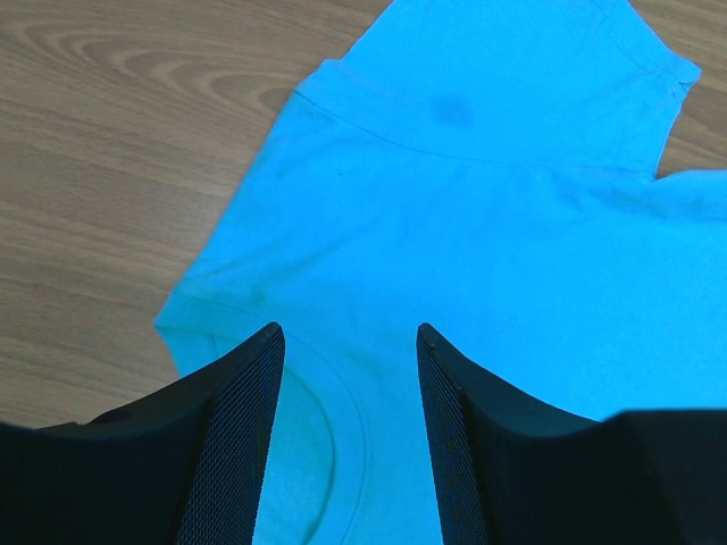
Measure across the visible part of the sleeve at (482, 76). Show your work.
Real size: about 21.7 cm
Edge pixels: (322, 66), (687, 90)
Apparent size = sqrt((687 - 322)^2 + (90 - 66)^2) = 366 px
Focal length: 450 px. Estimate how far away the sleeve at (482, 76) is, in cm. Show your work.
Depth = focal length * real size / apparent size = 450 * 21.7 / 366 = 26.7 cm
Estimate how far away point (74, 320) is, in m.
0.23
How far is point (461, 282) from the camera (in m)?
0.25
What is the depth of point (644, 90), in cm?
26.1
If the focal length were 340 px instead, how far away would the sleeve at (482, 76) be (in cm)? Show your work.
Depth = focal length * real size / apparent size = 340 * 21.7 / 366 = 20.2 cm
